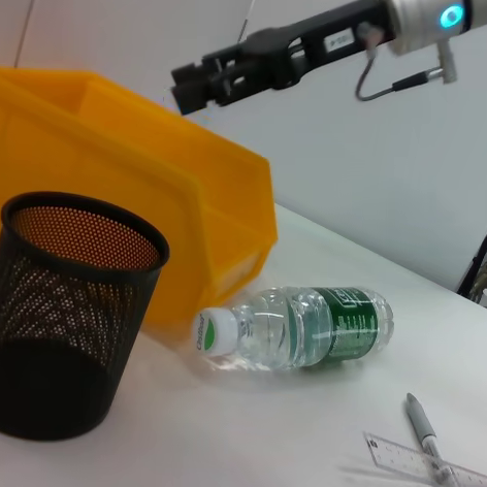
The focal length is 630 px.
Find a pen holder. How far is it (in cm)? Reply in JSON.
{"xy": [60, 313], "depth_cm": 29.7}
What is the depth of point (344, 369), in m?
0.507
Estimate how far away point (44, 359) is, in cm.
30.6
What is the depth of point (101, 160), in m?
0.424
